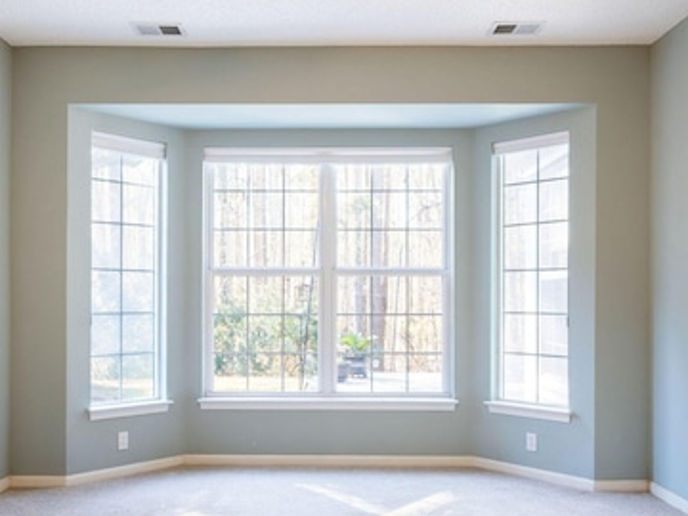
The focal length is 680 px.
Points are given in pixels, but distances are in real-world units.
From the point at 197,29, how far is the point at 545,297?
2788 millimetres

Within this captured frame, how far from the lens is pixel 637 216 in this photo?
172 inches

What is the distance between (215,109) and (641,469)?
11.6 ft

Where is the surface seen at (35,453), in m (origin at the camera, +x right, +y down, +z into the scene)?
(-1.95, 1.24, 4.13)

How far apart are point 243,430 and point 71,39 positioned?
2810 millimetres

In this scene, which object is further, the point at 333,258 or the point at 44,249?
the point at 333,258

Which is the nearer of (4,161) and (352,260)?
(4,161)

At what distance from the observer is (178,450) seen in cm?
474

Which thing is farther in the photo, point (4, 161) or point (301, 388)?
point (301, 388)

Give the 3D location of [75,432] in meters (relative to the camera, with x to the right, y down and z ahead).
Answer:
(-1.71, 1.12, 4.20)

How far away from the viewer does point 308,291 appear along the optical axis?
502 centimetres

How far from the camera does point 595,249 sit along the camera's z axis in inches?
172

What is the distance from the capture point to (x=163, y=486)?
4141mm

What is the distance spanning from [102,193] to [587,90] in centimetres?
319

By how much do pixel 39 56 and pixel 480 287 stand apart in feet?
10.9

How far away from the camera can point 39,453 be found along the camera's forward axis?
13.5ft

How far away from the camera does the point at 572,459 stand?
14.3 ft

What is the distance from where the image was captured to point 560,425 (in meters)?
4.44

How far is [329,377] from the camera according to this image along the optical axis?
4.95m

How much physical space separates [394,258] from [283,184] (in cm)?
98

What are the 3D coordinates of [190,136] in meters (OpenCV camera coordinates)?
(-1.12, -0.87, 4.96)
